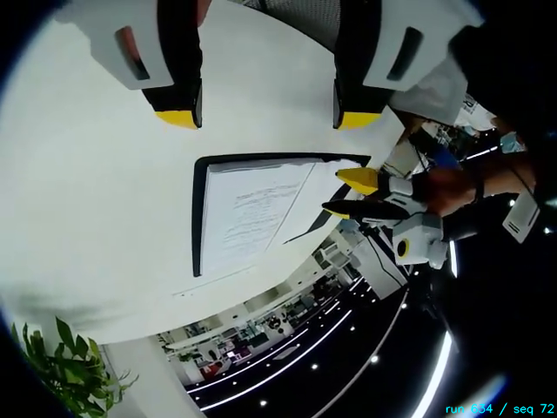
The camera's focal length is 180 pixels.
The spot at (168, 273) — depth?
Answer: 0.318 m
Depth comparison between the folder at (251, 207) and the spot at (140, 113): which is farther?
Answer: The folder at (251, 207)
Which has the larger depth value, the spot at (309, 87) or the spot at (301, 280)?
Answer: The spot at (301, 280)
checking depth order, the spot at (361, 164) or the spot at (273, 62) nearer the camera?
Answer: The spot at (273, 62)
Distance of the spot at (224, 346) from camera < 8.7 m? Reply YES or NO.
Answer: YES
